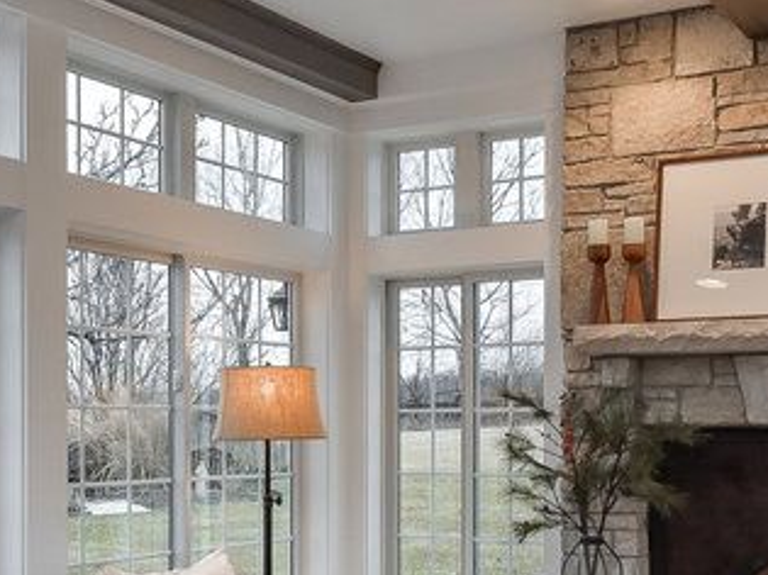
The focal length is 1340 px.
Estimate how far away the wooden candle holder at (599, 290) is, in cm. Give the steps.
Endpoints: (599, 245), (600, 325)
Actual size ~ 31.5 cm
Apparent size = sqrt((600 - 599)**2 + (325 - 245)**2) = 80 px
Depth = focal length * actual size / apparent size = 1340 * 31.5 / 80 = 527.6 cm
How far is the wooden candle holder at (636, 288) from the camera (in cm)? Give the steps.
Endpoints: (634, 245), (635, 324)
Actual size ~ 30.9 cm
Apparent size = sqrt((635 - 634)**2 + (324 - 245)**2) = 79 px
Depth = focal length * actual size / apparent size = 1340 * 30.9 / 79 = 524.1 cm
